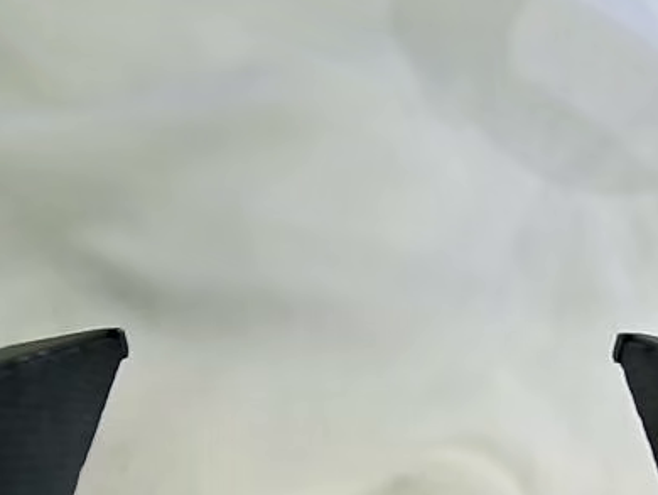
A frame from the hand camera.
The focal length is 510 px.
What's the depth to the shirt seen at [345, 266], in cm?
About 16.9 cm.

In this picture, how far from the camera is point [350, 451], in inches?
Estimated at 6.1 in.

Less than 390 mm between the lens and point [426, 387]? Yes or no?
Yes

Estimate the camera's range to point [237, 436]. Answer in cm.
14.7 cm from the camera.

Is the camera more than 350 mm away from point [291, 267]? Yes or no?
No

